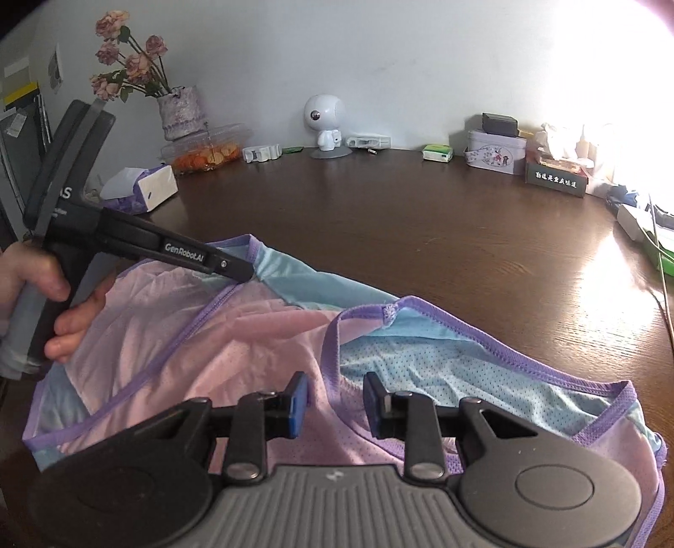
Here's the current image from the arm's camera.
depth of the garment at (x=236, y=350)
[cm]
21.0 centimetres
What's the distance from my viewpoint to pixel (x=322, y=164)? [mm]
553 millimetres
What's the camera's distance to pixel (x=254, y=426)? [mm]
73 millimetres
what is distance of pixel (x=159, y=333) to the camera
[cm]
23.9 centimetres
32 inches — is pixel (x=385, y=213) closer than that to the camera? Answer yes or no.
yes
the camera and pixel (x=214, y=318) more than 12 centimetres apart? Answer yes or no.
yes
